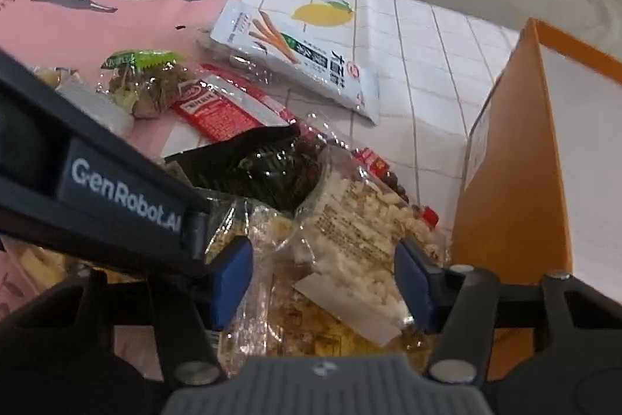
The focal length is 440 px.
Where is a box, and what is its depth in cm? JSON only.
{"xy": [593, 174], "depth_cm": 30.3}
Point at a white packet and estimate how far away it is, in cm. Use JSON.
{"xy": [243, 27], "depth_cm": 30.1}
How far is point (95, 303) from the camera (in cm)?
7.1
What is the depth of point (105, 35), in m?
0.33
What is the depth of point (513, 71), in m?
0.25
